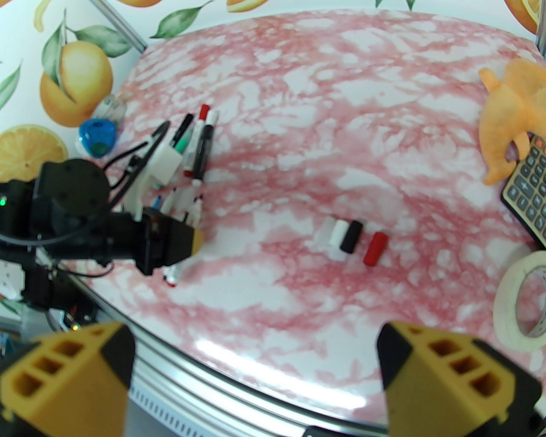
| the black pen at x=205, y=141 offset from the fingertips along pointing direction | 39cm |
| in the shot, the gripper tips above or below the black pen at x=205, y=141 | below |
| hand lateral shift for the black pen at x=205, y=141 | left by 8cm |
